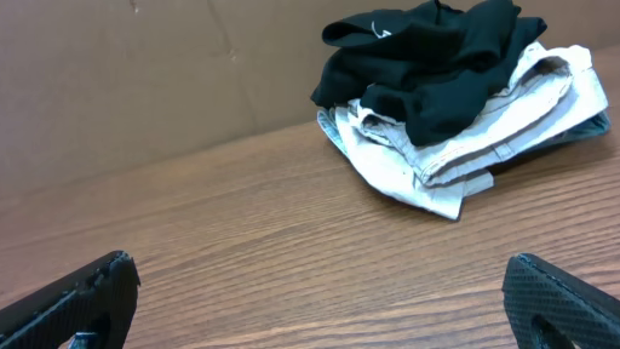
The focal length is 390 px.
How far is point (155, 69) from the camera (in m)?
0.59
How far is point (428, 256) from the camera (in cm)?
33.0
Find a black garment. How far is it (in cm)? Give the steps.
Location: (440, 62)
Edges: (321, 78), (513, 67)
Apparent size = √((513 − 321)² + (78 − 67)²) = 192 px
Physical size ≈ 20.6 cm
Depth = focal length × physical size / apparent size = 390 × 20.6 / 192 = 41.8 cm
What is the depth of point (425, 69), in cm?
38.6
